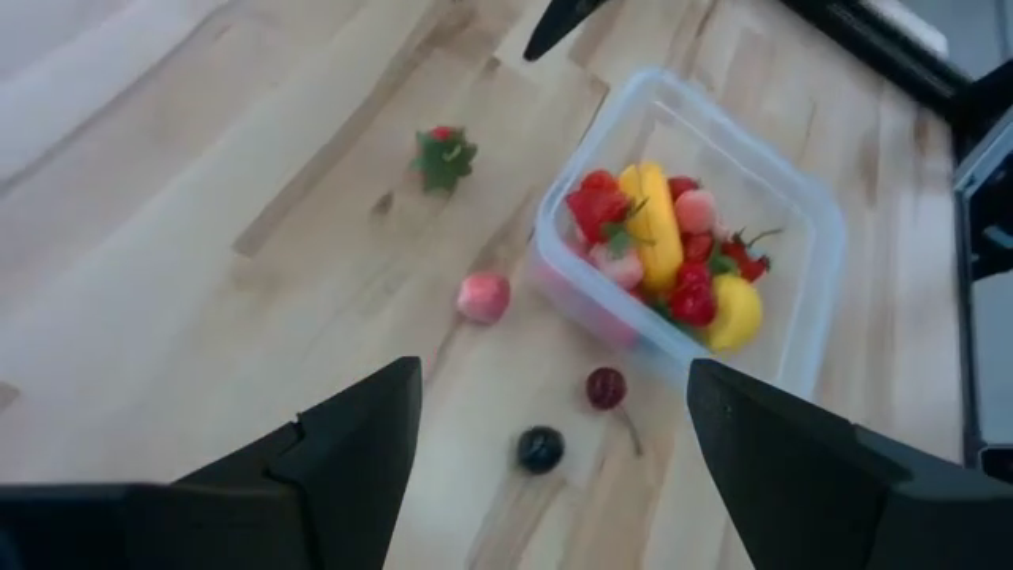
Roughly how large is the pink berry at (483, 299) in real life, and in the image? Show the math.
Actual size ≈ 2.7 cm
Opposite edges: (476, 321), (492, 273)
Size in pixels = √((492 − 476)² + (321 − 273)²) = 51 px
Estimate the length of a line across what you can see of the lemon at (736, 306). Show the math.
Actual size ≈ 4.4 cm
Opposite edges: (729, 348), (741, 278)
Size in pixels = √((741 − 729)² + (348 − 278)²) = 71 px
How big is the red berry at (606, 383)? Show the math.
Actual size ≈ 2.2 cm
Opposite edges: (606, 368), (606, 409)
Size in pixels = 409 − 368 = 41 px
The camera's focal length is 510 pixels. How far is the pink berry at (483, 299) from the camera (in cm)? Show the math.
Depth = focal length × actual size ÷ size in pixels = 510 × 2.7 ÷ 51 = 27.0 cm
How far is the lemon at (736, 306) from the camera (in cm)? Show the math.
Depth = focal length × actual size ÷ size in pixels = 510 × 4.4 ÷ 71 = 31.6 cm
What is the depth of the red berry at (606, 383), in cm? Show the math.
Depth = focal length × actual size ÷ size in pixels = 510 × 2.2 ÷ 41 = 27.4 cm
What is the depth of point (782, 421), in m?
0.08
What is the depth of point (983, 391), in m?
0.41
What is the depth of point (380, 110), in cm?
31.7
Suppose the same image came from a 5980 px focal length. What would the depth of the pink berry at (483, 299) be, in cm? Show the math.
Depth = focal length × actual size ÷ size in pixels = 5980 × 2.7 ÷ 51 = 316.6 cm
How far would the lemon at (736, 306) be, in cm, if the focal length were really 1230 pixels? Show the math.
Depth = focal length × actual size ÷ size in pixels = 1230 × 4.4 ÷ 71 = 76.2 cm
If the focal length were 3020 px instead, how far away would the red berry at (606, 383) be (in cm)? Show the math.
Depth = focal length × actual size ÷ size in pixels = 3020 × 2.2 ÷ 41 = 162.0 cm
